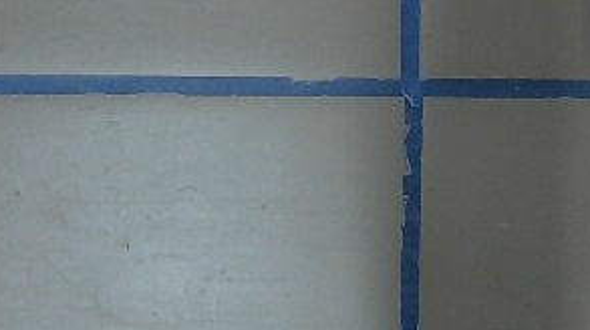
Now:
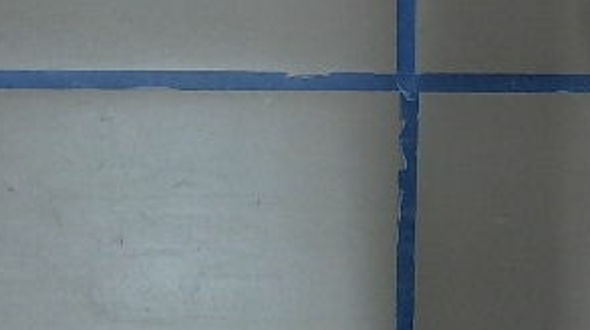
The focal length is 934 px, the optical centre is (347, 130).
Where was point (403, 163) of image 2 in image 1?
[407, 169]
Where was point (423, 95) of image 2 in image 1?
[427, 100]
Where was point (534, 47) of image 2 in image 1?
[538, 52]
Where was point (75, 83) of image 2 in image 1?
[82, 88]
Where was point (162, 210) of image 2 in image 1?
[167, 214]
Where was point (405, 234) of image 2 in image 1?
[409, 238]
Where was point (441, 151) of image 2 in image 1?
[445, 156]
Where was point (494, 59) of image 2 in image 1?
[498, 64]
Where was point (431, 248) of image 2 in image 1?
[435, 252]
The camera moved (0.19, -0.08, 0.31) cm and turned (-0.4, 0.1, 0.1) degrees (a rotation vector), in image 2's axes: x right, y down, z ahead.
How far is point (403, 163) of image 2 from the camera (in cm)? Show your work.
Match in image 1: (407, 169)
Lens distortion: small
Without the rotation = (407, 169) rotated by (0.4, -0.1, -0.1) degrees = (405, 162)
Shift in x = 405 − 403 = 2 px, too small to triangulate
Depth by eye ≈ 49.6 cm
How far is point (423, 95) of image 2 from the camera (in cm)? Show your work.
Match in image 1: (427, 100)
Lens distortion: small
Without the rotation = (427, 100) rotated by (0.4, -0.1, -0.1) degrees = (425, 93)
Shift in x = 425 − 423 = 2 px, too small to triangulate
Depth by eye ≈ 49.2 cm
